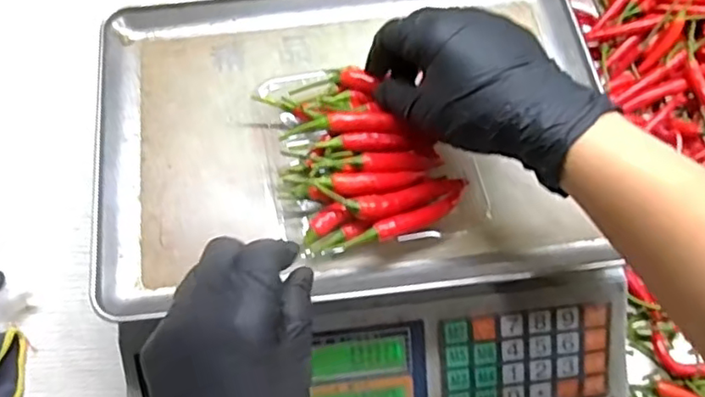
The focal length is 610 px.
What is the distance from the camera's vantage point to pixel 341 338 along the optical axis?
15.35 inches

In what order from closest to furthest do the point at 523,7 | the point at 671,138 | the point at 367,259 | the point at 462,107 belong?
the point at 462,107 < the point at 367,259 < the point at 523,7 < the point at 671,138

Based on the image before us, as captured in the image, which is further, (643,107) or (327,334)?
(643,107)

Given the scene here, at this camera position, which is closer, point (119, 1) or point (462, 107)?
point (462, 107)

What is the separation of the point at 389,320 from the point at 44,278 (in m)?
0.290

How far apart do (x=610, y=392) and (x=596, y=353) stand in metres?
0.034

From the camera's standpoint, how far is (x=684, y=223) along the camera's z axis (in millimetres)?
274

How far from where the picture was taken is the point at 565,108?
0.299 meters

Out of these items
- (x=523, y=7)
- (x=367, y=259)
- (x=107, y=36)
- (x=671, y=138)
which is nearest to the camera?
(x=367, y=259)

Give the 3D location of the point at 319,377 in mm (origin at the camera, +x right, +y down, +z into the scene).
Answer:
(-22, 116, 396)

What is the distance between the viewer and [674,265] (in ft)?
0.913

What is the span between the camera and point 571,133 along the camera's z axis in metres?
0.291

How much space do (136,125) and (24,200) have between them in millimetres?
185

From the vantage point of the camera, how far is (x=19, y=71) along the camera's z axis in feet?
1.852

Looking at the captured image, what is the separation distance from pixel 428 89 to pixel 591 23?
0.356 metres

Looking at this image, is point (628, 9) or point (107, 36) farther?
point (628, 9)

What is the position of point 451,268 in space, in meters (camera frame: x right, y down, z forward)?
(0.060, 0.043, 0.382)

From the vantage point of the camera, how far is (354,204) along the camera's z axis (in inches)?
13.91

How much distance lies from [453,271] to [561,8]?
0.711 feet

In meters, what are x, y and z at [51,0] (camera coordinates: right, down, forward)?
(-0.305, -0.200, 0.593)

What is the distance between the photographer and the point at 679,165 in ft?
0.960

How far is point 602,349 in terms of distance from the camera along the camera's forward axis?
0.416m

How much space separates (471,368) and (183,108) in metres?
0.261
